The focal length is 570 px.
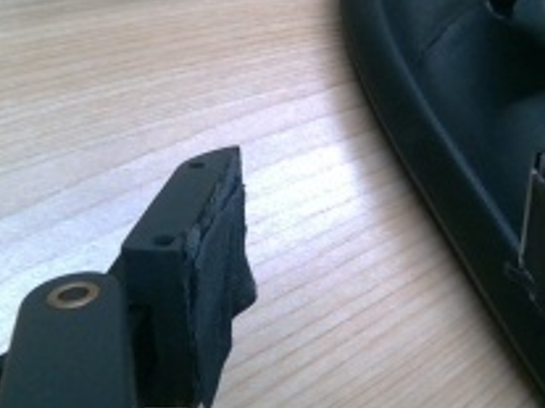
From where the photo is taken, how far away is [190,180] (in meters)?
0.09

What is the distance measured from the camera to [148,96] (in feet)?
0.56

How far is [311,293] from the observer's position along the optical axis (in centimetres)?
16.3

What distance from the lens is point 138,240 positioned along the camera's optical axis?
7.5cm

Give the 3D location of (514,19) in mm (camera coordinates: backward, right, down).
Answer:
(-209, 93, -71)

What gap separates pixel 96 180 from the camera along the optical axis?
6.21 inches

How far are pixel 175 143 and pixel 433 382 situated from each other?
10.1cm

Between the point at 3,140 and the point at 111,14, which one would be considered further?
the point at 111,14

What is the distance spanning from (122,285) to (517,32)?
18.9 centimetres

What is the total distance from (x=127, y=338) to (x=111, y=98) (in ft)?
0.38

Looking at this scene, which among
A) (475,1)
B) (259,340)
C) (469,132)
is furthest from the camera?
(475,1)

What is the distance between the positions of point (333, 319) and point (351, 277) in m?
0.01

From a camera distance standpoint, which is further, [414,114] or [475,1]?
[475,1]

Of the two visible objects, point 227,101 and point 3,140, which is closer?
point 3,140

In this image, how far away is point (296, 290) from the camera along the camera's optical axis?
162mm

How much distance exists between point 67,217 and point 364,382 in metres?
0.09

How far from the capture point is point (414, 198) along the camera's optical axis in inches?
7.25

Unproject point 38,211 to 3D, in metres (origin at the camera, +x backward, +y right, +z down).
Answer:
(-0.151, -0.059, 0.002)

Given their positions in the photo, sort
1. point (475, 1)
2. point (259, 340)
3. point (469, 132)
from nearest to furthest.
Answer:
point (259, 340), point (469, 132), point (475, 1)

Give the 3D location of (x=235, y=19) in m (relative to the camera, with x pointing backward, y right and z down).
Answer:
(-0.191, -0.012, -0.062)

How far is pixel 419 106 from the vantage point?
0.566 ft

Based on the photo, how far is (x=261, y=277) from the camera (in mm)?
160

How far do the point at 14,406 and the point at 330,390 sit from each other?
110 millimetres
